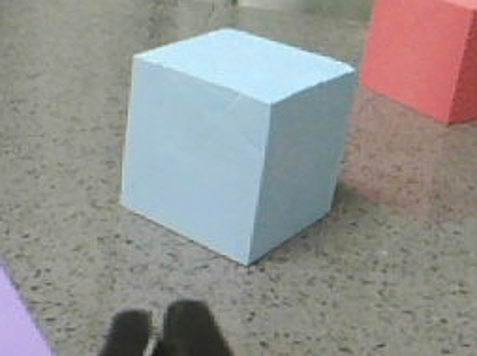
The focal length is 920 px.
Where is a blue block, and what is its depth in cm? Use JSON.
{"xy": [235, 128], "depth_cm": 31.1}
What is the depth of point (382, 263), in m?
0.332
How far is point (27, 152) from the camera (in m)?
0.389
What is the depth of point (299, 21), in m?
0.612
